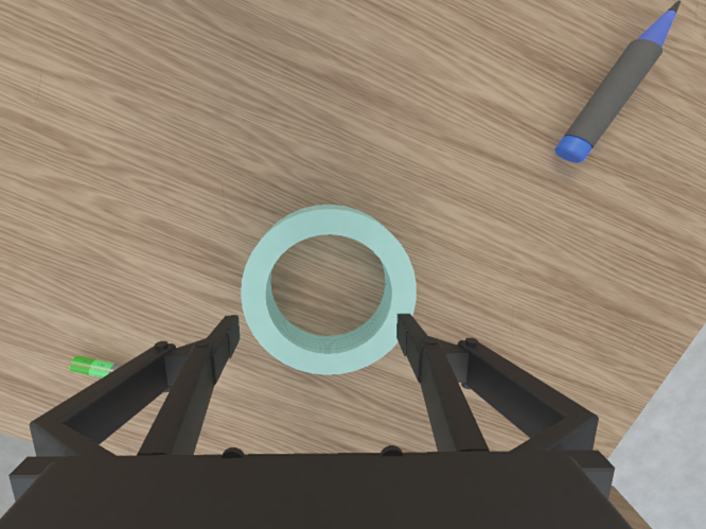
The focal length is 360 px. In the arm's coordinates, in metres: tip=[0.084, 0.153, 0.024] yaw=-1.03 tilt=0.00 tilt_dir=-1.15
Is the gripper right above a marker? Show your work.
Marker: pixel (615, 90)
Spot straight below the gripper: (318, 277)
Error right in the image ≈ 0.165 m
Error up in the image ≈ 0.110 m
Image right, in the arm's axes = (cos(yaw), sin(yaw)) = (cos(-1.03), sin(-1.03)) = (0.515, -0.857)
Image up, in the arm's axes = (-sin(yaw), cos(yaw)) = (0.857, 0.515)
Move = error right × image right + error up × image up = 0.165 × (0.515, -0.857) + 0.110 × (0.857, 0.515) = (0.179, -0.085) m
Goal = tip + move = (0.084, 0.153) + (0.179, -0.085) = (0.263, 0.068) m
Distance to move = √(0.179² + (-0.085)²) = 0.198 m
Lined up (within 0.02 m)? 0.198 ≥ 0.02, so no
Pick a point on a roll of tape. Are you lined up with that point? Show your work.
Roll of tape: pixel (320, 347)
Spot straight below the gripper: (318, 277)
Error right in the image ≈ 0.000 m
Error up in the image ≈ -0.042 m
Image right, in the arm's axes = (cos(yaw), sin(yaw)) = (cos(-1.03), sin(-1.03)) = (0.515, -0.857)
Image up, in the arm's axes = (-sin(yaw), cos(yaw)) = (0.857, 0.515)
Move = error right × image right + error up × image up = 0.000 × (0.515, -0.857) + (-0.042) × (0.857, 0.515) = (-0.036, -0.022) m
Goal = tip + move = (0.084, 0.153) + (-0.036, -0.022) = (0.048, 0.131) m
Distance to move = √((-0.036)² + (-0.022)²) = 0.042 m
Lined up (within 0.02 m)? 0.042 ≥ 0.02, so no
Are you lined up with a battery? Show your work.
Battery: pixel (91, 366)
Spot straight below the gripper: (318, 277)
Error right in the image ≈ -0.152 m
Error up in the image ≈ -0.058 m
Image right, in the arm's axes = (cos(yaw), sin(yaw)) = (cos(-1.03), sin(-1.03)) = (0.515, -0.857)
Image up, in the arm's axes = (-sin(yaw), cos(yaw)) = (0.857, 0.515)
Move = error right × image right + error up × image up = -0.152 × (0.515, -0.857) + (-0.058) × (0.857, 0.515) = (-0.128, 0.100) m
Goal = tip + move = (0.084, 0.153) + (-0.128, 0.100) = (-0.044, 0.253) m
Distance to move = √((-0.128)² + 0.100²) = 0.162 m
Lined up (within 0.02 m)? 0.162 ≥ 0.02, so no
